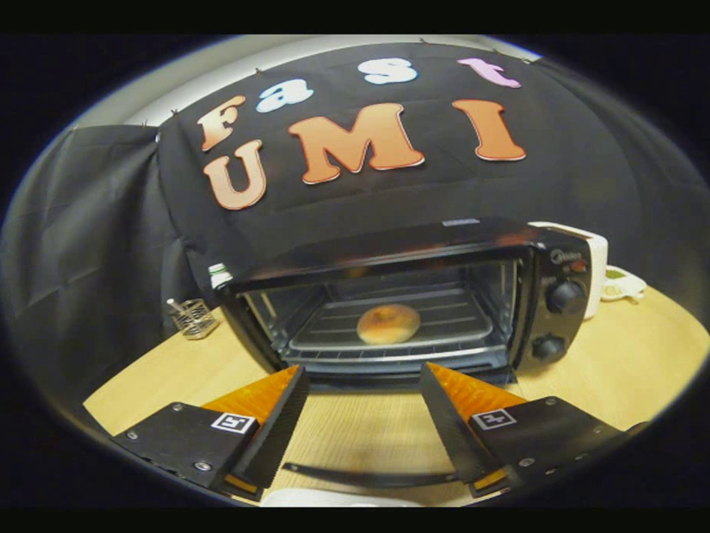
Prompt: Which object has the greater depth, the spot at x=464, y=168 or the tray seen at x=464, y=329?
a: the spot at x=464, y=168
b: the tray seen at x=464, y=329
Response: a

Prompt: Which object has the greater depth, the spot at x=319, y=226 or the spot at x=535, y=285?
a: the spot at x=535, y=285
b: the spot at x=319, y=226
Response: b

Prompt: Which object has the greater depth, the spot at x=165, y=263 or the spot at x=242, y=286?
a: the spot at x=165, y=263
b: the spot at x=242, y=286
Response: a

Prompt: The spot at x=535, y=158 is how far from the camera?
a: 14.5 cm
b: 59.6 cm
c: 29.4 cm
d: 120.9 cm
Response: b

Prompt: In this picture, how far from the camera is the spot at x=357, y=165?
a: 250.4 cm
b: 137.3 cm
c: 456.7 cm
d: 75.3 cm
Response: d

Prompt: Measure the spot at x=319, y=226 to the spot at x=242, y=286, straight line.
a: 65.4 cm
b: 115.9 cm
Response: a

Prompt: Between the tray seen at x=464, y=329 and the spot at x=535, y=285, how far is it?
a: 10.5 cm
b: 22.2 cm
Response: a

